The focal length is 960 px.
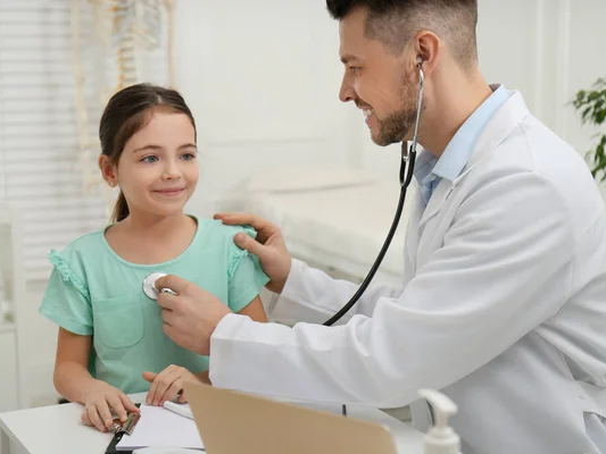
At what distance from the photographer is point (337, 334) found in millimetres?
1264

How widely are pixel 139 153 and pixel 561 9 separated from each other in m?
2.45

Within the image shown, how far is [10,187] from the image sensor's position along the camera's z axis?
309 centimetres

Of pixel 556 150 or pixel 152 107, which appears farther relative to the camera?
pixel 152 107

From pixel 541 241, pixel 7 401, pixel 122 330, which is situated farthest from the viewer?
pixel 7 401

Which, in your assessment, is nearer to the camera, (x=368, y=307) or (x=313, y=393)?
(x=313, y=393)

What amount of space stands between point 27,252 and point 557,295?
2255 mm

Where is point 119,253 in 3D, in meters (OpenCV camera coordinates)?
(-0.31, 0.05, 1.62)

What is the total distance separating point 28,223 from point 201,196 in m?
0.57

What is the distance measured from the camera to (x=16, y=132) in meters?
3.06

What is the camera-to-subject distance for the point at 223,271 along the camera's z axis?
64.6 inches

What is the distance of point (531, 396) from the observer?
1265mm

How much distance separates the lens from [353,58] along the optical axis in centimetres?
144

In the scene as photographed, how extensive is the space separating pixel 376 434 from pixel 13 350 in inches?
81.2

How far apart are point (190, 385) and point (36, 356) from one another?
243 centimetres

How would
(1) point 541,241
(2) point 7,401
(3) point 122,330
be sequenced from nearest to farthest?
(1) point 541,241, (3) point 122,330, (2) point 7,401

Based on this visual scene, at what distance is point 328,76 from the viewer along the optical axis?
3343 mm

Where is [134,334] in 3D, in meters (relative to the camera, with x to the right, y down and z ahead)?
(-0.27, 0.17, 1.56)

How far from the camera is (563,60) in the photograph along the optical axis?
11.9 ft

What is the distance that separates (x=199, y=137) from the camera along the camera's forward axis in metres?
3.21

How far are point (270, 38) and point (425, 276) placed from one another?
84.3 inches

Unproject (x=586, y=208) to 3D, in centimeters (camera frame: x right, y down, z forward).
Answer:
(38, -3, 127)
